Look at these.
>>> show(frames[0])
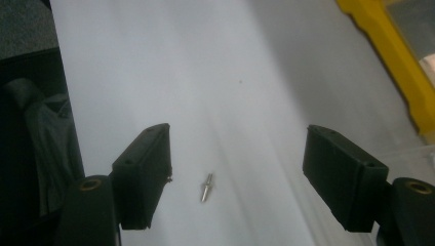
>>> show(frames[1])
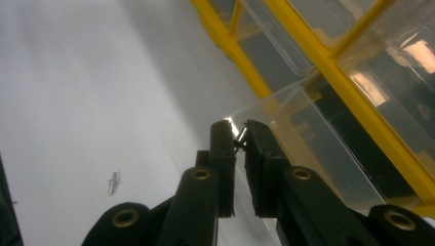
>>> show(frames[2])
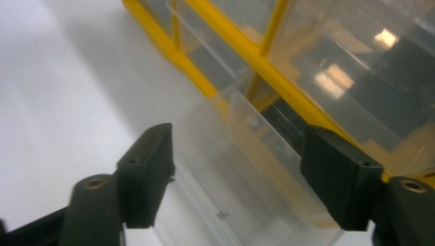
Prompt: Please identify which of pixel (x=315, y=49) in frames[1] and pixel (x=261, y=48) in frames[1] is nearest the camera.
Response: pixel (x=315, y=49) in frames[1]

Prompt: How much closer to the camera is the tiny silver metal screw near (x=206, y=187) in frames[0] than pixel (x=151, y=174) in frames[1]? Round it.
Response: 6 cm

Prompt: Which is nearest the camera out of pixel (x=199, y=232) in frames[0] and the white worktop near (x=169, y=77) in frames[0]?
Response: pixel (x=199, y=232) in frames[0]

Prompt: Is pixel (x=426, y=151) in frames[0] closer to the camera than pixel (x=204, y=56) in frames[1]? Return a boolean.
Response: true

